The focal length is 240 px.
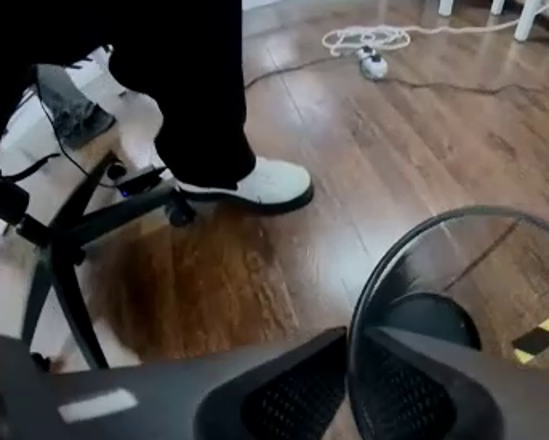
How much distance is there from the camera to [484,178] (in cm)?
43.5

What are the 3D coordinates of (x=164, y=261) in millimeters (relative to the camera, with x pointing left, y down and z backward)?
(275, 100, -617)

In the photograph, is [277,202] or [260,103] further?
[260,103]

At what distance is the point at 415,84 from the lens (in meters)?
0.649

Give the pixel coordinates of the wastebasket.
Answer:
(428, 317)

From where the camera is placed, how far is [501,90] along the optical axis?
534mm

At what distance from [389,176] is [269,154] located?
33.0 centimetres

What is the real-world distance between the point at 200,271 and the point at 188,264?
0.137 feet

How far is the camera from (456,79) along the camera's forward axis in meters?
0.612

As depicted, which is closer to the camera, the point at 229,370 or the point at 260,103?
the point at 229,370

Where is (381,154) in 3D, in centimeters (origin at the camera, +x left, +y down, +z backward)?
(-26.4, -17.1, -56.0)

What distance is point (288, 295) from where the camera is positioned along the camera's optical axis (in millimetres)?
479

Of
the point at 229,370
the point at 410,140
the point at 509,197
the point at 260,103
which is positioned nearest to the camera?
the point at 229,370

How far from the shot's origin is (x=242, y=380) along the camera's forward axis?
0.073 m

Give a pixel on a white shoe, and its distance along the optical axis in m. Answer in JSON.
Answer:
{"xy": [250, 188], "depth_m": 0.564}

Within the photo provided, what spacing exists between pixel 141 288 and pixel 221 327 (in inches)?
9.86

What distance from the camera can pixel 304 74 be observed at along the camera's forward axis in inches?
31.95

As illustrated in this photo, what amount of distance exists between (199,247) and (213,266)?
0.220ft

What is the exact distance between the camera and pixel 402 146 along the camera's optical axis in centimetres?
55.1
